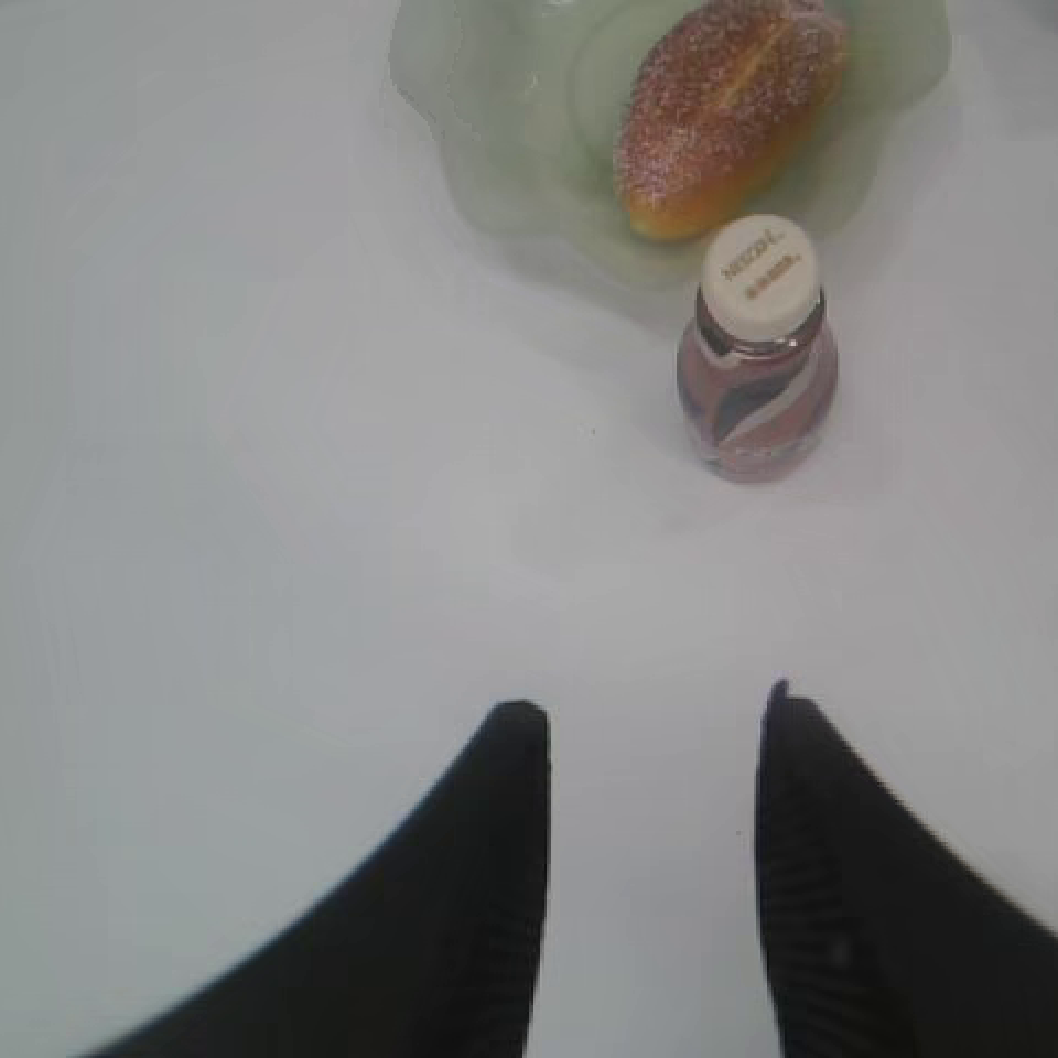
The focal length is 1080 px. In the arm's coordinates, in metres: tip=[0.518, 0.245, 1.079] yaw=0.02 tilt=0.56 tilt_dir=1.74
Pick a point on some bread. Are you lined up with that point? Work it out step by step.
Bread: pixel (735, 87)
Spot straight below the gripper: (713, 718)
Gap right in the picture ~ 0.012 m
Gap up in the picture ~ 0.234 m
Picture right, in the arm's axes = (cos(yaw), sin(yaw)) = (cos(0.02), sin(0.02)) = (1.000, 0.020)
Picture up, in the arm's axes = (-sin(yaw), cos(yaw)) = (-0.020, 1.000)
Move = gap right * picture right + gap up * picture up = 0.012 * (1.000, 0.020) + 0.234 * (-0.020, 1.000) = (0.007, 0.234) m
Target = tip + move = (0.518, 0.245) + (0.007, 0.234) = (0.525, 0.479) m
Distance to move = sqrt(0.007**2 + 0.234**2) = 0.234 m
Lined up (within 0.02 m)? 0.234 >= 0.02, so no
